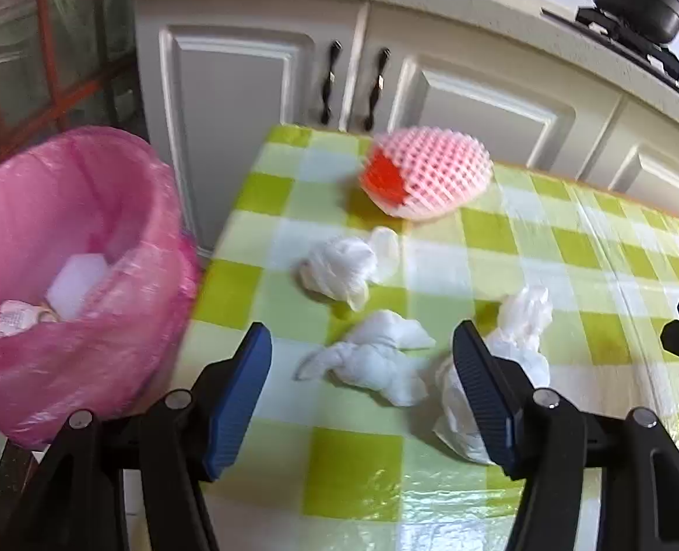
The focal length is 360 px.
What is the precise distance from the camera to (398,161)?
0.264 metres

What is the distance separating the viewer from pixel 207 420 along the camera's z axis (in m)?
0.076

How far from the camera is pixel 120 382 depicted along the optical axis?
0.595 feet

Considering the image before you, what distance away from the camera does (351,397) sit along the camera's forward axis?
22.2 cm

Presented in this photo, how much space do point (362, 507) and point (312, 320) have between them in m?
0.132

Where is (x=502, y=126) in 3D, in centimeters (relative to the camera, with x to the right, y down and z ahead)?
(23.1, -20.9, 44.1)

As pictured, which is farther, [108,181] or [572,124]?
[572,124]

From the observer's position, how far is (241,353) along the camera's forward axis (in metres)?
0.104

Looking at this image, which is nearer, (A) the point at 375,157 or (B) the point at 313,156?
(A) the point at 375,157

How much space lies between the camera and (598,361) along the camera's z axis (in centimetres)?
24.7

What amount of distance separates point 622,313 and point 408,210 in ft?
0.818

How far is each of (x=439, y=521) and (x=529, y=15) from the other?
49.1cm

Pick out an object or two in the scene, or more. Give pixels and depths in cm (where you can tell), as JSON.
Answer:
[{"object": "table", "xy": [510, 264], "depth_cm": 30.6}, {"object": "pink-lined bin", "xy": [55, 276], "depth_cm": 30.4}, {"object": "crumpled white tissue", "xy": [376, 360], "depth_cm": 20.4}, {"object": "pink foam net", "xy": [432, 171]}, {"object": "black pot", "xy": [635, 2]}]

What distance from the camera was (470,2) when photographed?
0.301 m

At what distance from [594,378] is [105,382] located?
35.3cm

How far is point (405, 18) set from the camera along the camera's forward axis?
1.166 ft

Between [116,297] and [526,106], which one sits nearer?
[116,297]

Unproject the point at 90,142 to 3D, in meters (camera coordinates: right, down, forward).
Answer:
(-0.221, -0.109, 0.244)
